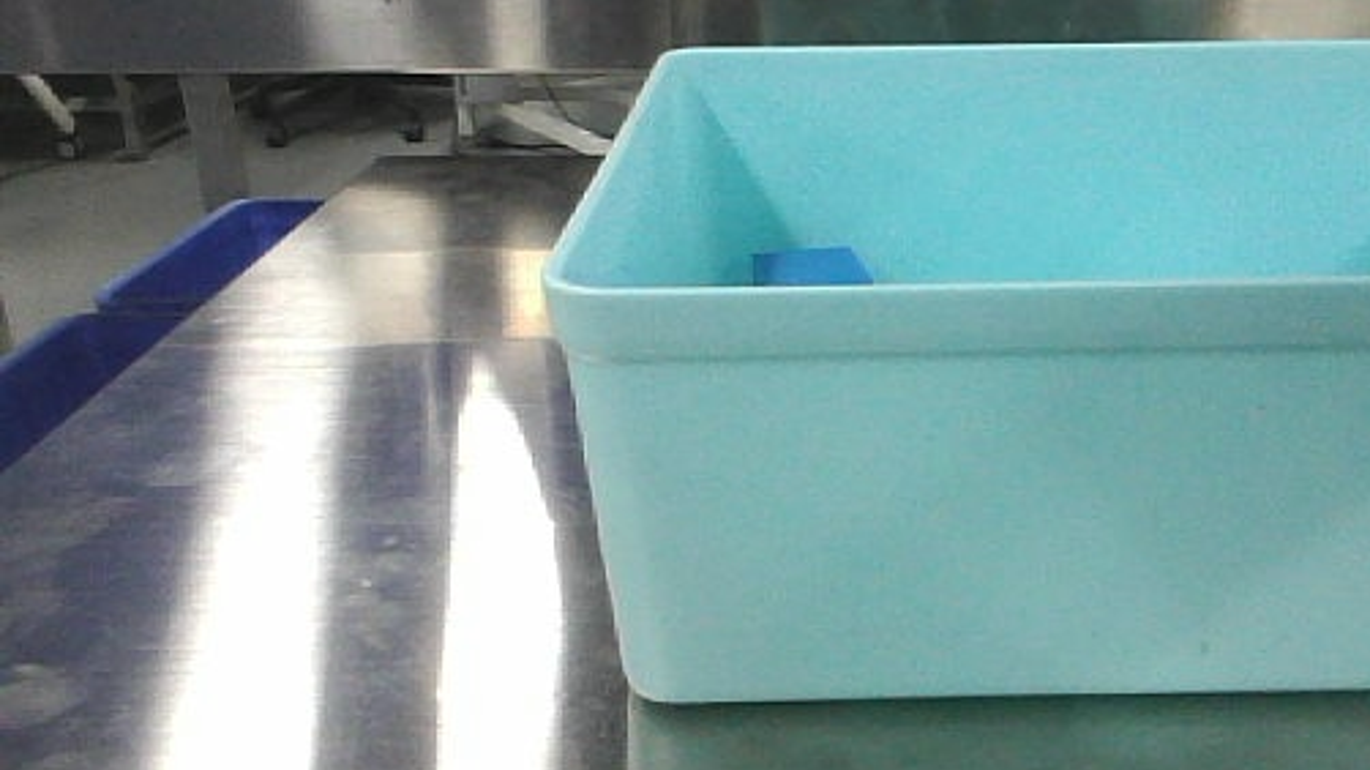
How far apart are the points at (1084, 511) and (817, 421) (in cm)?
5.9
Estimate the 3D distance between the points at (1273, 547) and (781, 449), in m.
0.105
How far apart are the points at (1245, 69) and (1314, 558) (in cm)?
24.3
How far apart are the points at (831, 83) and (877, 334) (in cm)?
23.8
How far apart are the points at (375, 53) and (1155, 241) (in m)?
0.434
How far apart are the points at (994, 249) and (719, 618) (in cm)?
24.3
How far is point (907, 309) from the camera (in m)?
0.250
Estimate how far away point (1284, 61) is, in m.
0.472
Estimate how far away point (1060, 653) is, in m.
0.289
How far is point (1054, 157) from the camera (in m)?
0.477
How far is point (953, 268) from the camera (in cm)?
49.2
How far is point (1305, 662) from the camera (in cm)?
29.3
